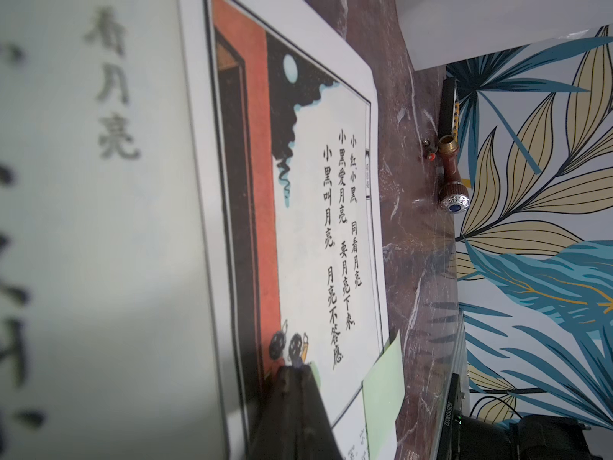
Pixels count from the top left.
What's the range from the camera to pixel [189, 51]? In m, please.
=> 0.067
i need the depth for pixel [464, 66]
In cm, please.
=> 56.1
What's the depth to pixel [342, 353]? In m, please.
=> 0.138
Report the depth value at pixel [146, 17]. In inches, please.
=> 2.3
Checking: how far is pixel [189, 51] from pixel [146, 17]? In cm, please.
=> 1.1
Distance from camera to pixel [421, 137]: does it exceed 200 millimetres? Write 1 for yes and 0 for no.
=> 1
